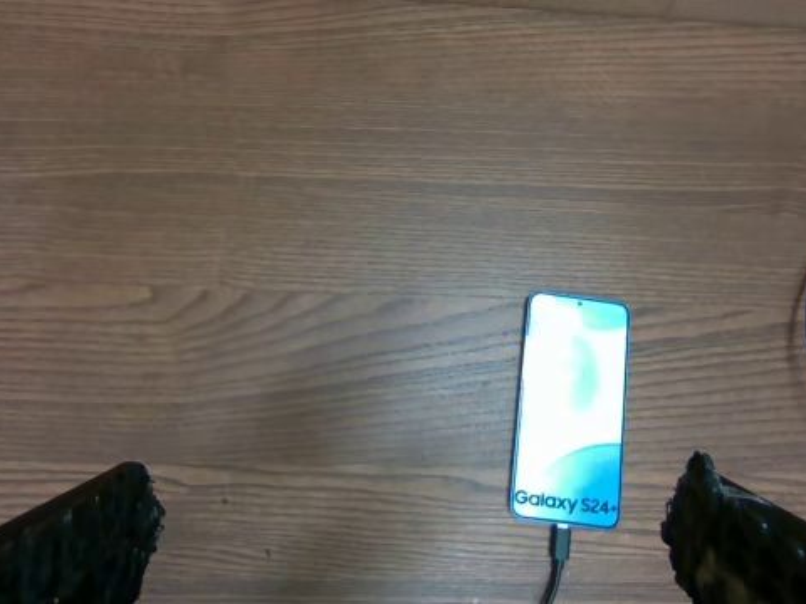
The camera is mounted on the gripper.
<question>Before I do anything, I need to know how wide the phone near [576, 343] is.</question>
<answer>7.4 cm</answer>
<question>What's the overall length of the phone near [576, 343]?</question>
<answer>15.6 cm</answer>
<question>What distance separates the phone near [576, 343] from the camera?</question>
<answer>39.3 cm</answer>
